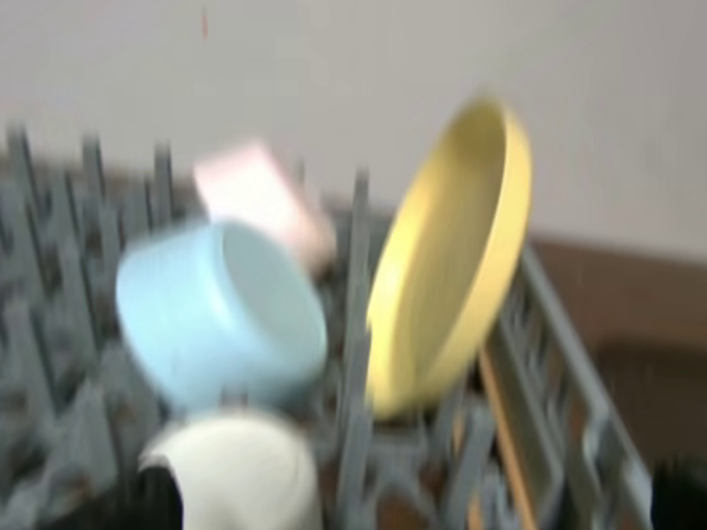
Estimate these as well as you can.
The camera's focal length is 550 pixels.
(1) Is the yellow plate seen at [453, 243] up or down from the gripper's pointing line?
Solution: down
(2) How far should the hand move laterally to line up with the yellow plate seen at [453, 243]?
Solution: right: 26 millimeters
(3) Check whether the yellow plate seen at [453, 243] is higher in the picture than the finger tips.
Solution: yes
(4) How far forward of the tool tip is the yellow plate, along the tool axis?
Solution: approximately 238 millimeters
